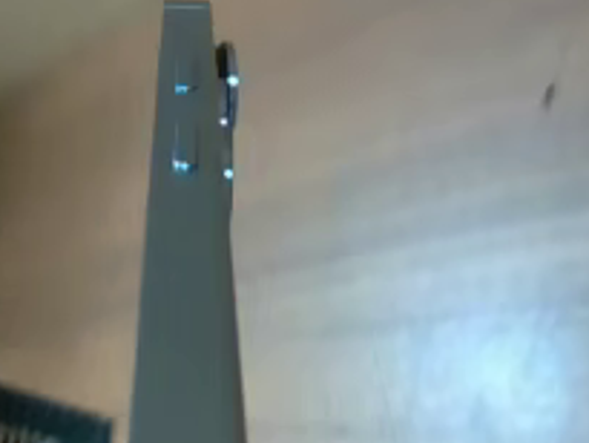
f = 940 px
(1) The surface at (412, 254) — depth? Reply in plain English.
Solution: The distance from the camera to the surface at (412, 254) comes out to 46.6cm.
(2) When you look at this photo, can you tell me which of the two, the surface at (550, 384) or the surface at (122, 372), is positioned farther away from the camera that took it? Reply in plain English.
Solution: Of the surface at (550, 384) and the surface at (122, 372), the one sitting further away is the surface at (122, 372).
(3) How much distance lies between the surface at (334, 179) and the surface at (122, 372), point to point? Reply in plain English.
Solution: Going straight from the surface at (334, 179) to the surface at (122, 372) covers 20.8cm.
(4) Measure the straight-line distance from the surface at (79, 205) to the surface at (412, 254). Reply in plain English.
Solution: The surface at (412, 254) lies at a distance from the surface at (79, 205) of about 35.4cm.
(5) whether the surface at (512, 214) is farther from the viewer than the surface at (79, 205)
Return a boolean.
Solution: false
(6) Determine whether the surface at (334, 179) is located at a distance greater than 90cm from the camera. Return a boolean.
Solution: false
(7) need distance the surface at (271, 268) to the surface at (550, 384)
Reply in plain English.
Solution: As the crow flies, the surface at (271, 268) to the surface at (550, 384) is 19.2cm.
